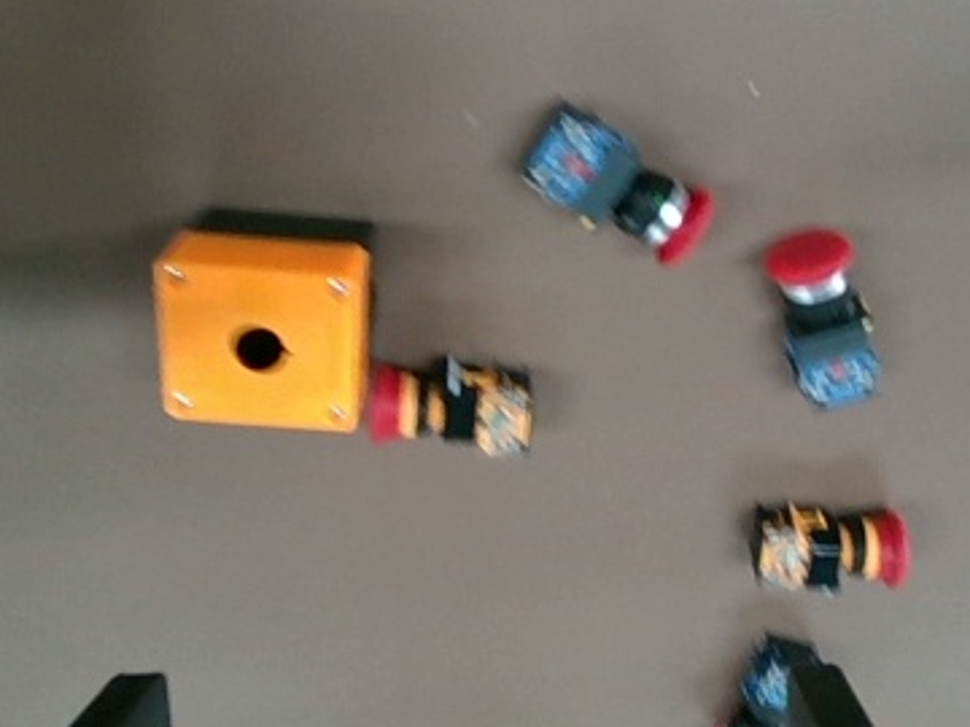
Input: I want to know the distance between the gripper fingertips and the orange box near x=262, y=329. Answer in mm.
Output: Something like 288 millimetres.
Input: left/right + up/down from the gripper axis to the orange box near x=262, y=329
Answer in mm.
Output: The gripper should go 108 millimetres left and 26 millimetres up.
